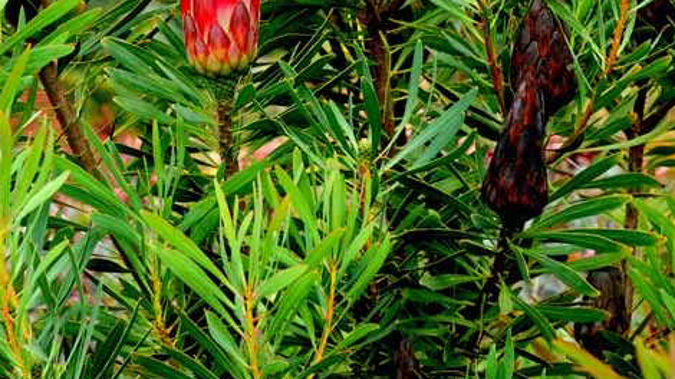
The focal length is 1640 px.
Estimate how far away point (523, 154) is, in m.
0.999
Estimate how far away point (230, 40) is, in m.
1.022
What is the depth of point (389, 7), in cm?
117.7
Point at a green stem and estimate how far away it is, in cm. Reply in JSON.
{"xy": [226, 125], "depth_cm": 108.3}
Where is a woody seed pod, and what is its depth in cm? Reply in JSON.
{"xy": [519, 161], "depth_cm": 100.1}
